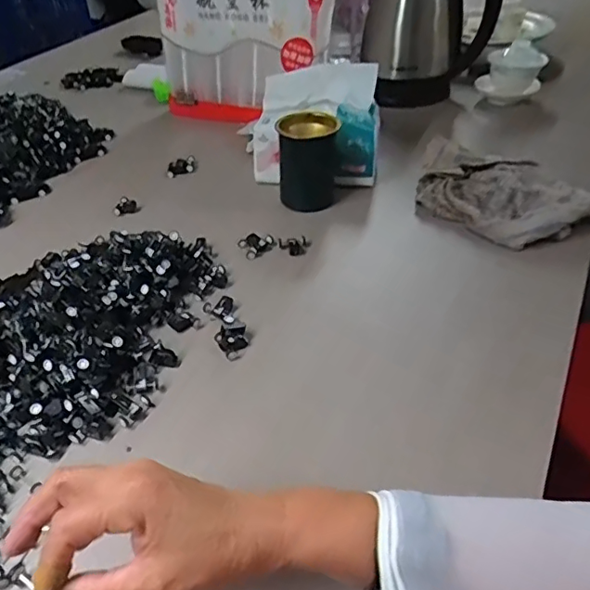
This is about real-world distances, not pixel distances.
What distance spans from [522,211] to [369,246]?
17.1cm

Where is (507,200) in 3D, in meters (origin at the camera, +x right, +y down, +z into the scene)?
(0.235, -0.103, 0.656)

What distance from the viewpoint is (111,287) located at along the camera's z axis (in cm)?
53.8

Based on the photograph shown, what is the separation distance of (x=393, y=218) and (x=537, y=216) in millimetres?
159

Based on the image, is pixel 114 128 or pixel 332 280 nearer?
pixel 332 280

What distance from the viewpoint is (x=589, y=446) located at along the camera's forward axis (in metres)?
0.732

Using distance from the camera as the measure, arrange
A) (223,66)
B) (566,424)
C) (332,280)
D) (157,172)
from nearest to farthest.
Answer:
1. (332,280)
2. (566,424)
3. (157,172)
4. (223,66)

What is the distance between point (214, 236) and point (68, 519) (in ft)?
1.452

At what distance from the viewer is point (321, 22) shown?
2.777ft

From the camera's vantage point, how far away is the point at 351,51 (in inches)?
45.80

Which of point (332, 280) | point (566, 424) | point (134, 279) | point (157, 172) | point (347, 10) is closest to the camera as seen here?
point (134, 279)

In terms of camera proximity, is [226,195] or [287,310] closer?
[287,310]

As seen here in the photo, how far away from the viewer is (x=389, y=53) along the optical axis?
1.020 meters

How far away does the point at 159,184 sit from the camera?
0.785 m

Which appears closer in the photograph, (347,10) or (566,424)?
(566,424)

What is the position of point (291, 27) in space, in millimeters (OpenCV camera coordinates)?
(-8, -384, 843)

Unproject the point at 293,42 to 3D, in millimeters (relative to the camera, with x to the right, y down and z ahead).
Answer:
(-5, -366, 850)

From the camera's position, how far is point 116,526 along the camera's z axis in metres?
0.268

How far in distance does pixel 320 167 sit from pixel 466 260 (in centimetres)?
20.9

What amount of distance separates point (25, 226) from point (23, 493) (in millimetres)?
419

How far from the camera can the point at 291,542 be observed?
29.3 centimetres

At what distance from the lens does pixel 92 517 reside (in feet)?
0.873

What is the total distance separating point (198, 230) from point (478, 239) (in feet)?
1.068
